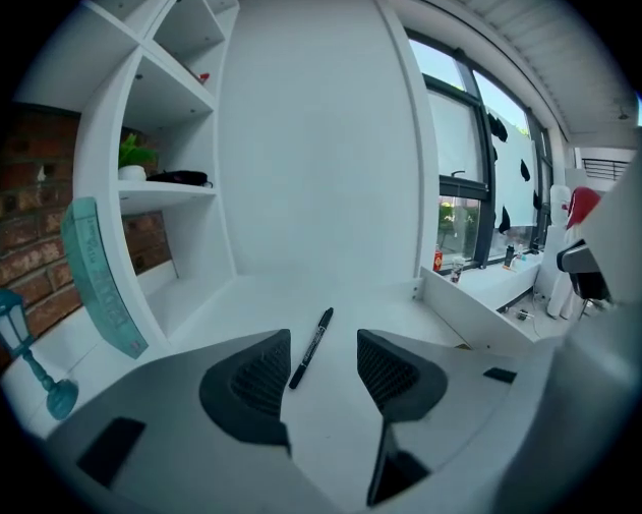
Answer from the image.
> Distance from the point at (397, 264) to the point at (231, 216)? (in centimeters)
70.4 cm
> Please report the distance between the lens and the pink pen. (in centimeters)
no pink pen in view
